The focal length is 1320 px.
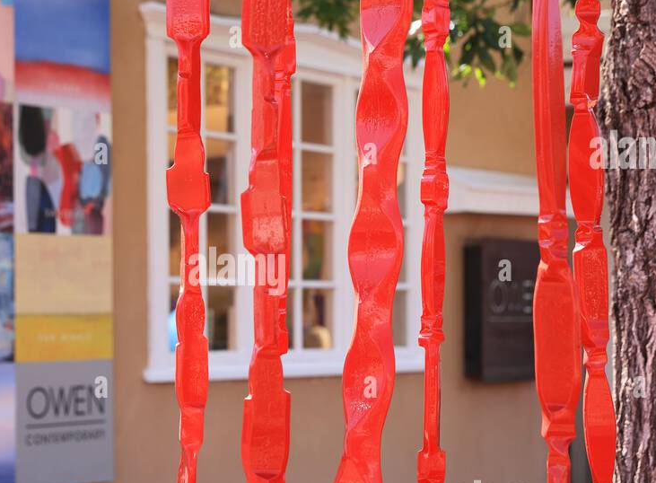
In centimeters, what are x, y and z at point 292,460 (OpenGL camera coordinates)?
(-20, -120, -724)

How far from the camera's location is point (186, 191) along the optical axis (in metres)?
1.87

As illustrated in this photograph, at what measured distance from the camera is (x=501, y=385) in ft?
29.1

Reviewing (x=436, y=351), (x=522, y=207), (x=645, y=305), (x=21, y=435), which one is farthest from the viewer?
(x=522, y=207)

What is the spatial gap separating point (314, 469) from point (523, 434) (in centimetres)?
215

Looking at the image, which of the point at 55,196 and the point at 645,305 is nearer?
the point at 645,305

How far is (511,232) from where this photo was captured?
29.7 ft

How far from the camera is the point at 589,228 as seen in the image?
2.09m

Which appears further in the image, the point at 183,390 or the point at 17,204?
the point at 17,204

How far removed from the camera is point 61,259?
6009 mm

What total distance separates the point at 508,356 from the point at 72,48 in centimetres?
379

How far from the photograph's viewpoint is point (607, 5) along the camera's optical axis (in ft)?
24.9

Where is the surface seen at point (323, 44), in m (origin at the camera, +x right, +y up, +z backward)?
(-0.03, 1.10, -7.51)

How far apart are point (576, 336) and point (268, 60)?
1.93ft

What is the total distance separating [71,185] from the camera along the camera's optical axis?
20.0ft

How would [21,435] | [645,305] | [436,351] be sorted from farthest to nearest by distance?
1. [21,435]
2. [645,305]
3. [436,351]

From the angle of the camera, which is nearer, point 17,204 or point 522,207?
point 17,204

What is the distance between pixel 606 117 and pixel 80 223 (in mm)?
3591

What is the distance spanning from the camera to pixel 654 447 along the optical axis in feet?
9.39

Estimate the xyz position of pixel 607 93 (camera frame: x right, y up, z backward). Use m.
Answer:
(0.61, 0.32, -2.98)

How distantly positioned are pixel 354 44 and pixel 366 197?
6.08 meters

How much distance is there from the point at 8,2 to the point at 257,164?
14.4ft

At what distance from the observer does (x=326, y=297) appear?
7605 mm
